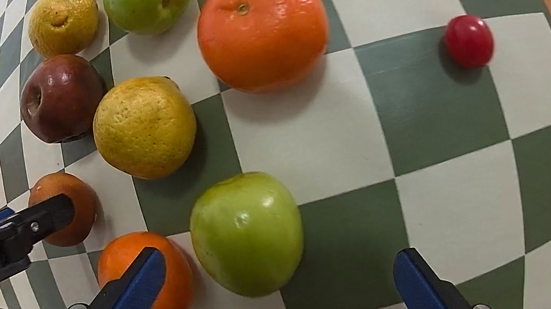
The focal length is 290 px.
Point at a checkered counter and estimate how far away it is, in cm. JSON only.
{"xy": [444, 156], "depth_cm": 13.1}
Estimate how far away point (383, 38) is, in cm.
13.4
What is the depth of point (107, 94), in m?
0.118
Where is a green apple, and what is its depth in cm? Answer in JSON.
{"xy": [247, 233], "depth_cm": 11.1}
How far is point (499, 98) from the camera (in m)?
0.121
